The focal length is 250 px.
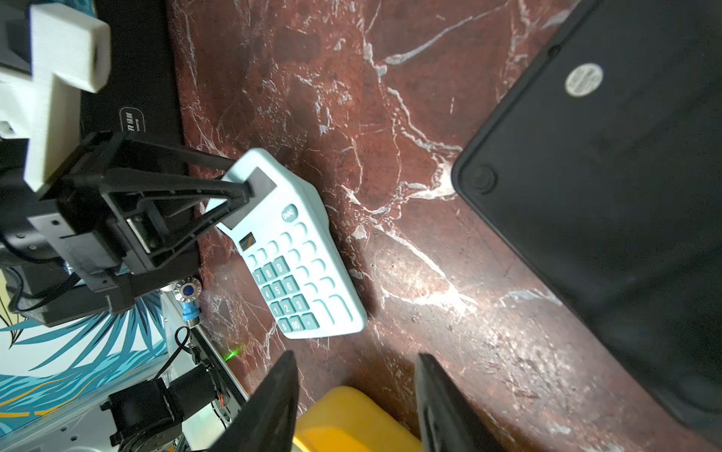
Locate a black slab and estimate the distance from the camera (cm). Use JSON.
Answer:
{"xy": [605, 194], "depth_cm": 8.4}

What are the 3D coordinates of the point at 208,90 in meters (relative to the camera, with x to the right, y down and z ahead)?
(-0.161, -0.134, 0.279)

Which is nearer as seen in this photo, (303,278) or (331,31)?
(331,31)

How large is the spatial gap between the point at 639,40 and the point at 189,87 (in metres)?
0.38

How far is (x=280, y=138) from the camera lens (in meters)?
0.22

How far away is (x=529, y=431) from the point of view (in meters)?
0.14

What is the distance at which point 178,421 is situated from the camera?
1.284 feet

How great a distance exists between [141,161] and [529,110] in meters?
0.25

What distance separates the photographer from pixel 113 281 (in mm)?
167

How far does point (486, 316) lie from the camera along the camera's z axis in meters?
0.14

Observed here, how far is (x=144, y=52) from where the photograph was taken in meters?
0.29

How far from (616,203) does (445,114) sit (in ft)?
0.25

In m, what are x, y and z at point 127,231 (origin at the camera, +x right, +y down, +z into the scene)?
(-0.142, 0.005, 0.159)

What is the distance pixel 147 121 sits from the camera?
1.008 feet

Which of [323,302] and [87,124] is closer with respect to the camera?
[323,302]

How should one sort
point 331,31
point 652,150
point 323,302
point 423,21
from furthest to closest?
point 323,302, point 331,31, point 423,21, point 652,150

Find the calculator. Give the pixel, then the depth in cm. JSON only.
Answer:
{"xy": [296, 251], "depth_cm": 19.2}

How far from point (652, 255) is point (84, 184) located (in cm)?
25.8

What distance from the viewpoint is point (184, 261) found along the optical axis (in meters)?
0.39
